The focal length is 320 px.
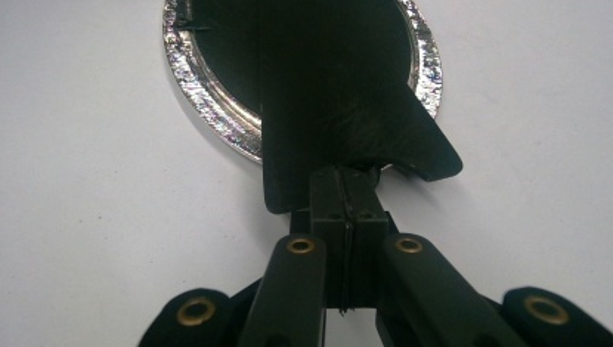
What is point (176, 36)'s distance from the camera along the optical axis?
0.144 meters

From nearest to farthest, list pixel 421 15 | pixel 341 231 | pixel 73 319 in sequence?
pixel 341 231 → pixel 73 319 → pixel 421 15

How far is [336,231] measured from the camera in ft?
0.238

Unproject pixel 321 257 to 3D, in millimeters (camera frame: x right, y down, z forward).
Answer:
(3, 17, 63)

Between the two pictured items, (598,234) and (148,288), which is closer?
(148,288)

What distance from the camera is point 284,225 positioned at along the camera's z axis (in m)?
0.102

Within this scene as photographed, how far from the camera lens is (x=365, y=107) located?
11.3 cm

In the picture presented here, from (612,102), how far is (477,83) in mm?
67

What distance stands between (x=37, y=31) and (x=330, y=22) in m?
0.137

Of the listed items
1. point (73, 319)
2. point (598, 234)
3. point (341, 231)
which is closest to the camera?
point (341, 231)

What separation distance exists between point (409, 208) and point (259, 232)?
0.056 metres

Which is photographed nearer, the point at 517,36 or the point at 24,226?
the point at 24,226

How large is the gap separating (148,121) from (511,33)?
19.2cm

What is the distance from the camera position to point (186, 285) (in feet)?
0.334

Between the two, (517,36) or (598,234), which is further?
(517,36)

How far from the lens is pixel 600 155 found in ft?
0.458

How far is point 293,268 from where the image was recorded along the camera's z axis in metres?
0.060

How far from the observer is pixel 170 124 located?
0.429ft

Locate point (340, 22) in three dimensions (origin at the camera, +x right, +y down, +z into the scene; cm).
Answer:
(1.6, -7.0, 14.9)

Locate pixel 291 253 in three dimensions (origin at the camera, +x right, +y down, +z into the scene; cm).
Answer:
(-0.3, 1.6, 6.5)

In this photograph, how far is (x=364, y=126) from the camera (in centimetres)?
10.7

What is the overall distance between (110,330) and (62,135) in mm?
78

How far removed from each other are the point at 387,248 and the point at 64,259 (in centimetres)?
10.2
